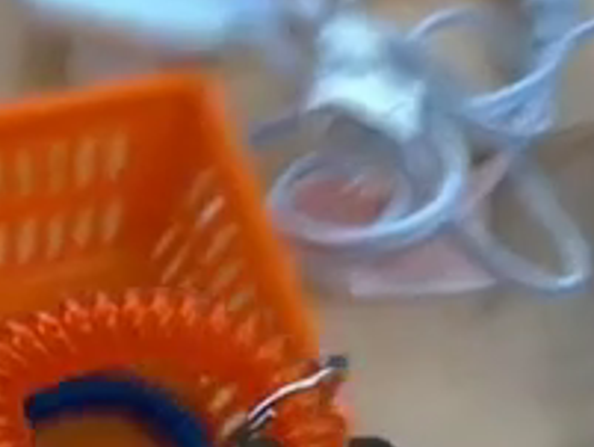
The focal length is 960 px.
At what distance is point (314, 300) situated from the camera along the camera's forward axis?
0.256 meters

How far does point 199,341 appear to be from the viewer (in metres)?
0.109

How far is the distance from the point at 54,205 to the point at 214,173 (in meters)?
0.040

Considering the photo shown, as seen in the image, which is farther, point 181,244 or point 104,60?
point 104,60

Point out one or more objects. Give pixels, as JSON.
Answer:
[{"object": "white coiled cord", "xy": [418, 63]}]

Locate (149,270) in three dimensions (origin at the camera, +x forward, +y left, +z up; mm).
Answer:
(240, 38, -12)

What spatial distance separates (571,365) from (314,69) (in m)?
0.118

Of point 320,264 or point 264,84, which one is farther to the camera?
point 264,84

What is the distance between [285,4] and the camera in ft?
0.909

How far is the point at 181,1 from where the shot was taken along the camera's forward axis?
235mm

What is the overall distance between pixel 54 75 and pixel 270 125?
60mm

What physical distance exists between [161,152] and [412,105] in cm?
5.7

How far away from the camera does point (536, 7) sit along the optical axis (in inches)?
12.46

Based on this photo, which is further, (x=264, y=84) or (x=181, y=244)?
(x=264, y=84)

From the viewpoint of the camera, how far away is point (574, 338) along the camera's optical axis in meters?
0.277

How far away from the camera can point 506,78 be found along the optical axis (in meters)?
0.309

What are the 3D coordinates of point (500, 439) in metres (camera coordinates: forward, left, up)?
(0.255, -0.054, -0.058)

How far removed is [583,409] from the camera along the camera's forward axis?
10.54 inches
